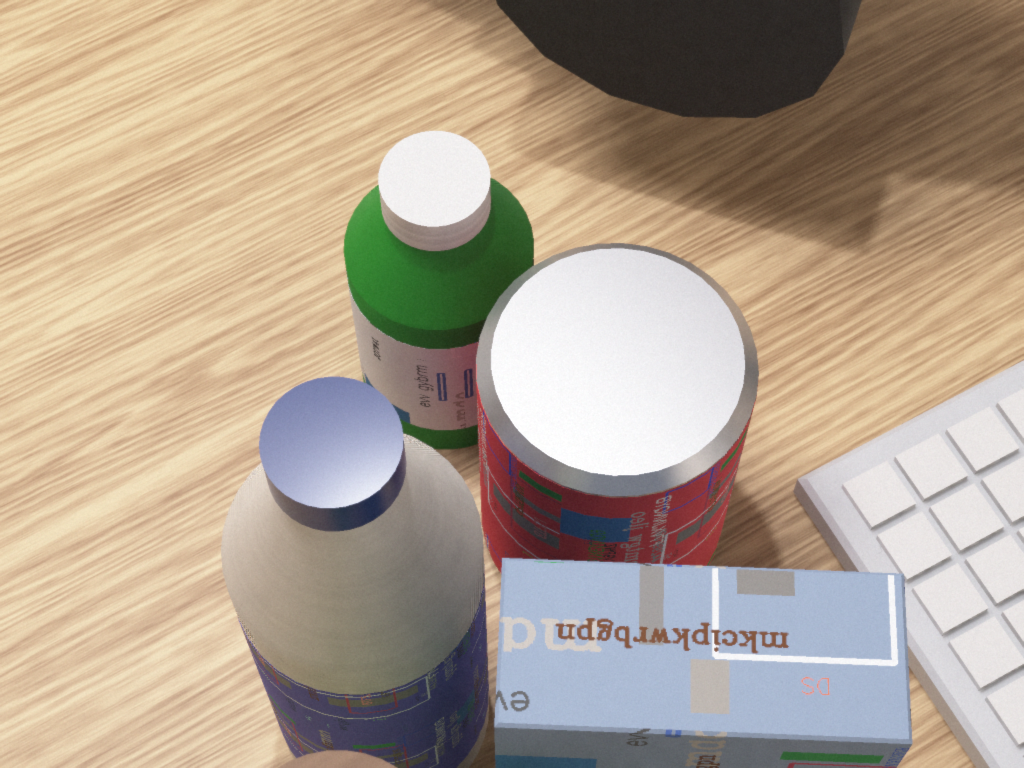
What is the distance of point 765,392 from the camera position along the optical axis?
624 mm

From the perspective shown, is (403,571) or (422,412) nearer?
(403,571)

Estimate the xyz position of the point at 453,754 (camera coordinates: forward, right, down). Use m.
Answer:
(0.541, -0.016, 0.103)

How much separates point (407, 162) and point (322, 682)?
0.147m

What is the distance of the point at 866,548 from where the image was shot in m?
0.585

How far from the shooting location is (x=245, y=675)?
58.3 cm

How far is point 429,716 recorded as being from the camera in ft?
1.622

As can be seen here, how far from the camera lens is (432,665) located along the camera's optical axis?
0.462 m

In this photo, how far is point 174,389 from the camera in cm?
62.4

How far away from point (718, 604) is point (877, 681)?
3.6 centimetres

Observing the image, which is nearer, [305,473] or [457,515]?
[305,473]

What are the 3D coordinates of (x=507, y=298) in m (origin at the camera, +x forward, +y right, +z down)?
(0.515, -0.001, -0.023)

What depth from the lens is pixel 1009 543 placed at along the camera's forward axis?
1.912 ft

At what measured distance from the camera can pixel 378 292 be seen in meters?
0.541

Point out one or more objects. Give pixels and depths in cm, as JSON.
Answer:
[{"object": "can", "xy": [612, 409], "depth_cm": 49.9}]

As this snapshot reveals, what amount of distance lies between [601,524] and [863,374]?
15.1cm

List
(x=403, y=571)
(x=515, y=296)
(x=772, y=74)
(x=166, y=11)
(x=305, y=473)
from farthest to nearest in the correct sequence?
(x=166, y=11), (x=772, y=74), (x=515, y=296), (x=403, y=571), (x=305, y=473)

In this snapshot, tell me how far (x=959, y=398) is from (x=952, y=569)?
5.9 centimetres
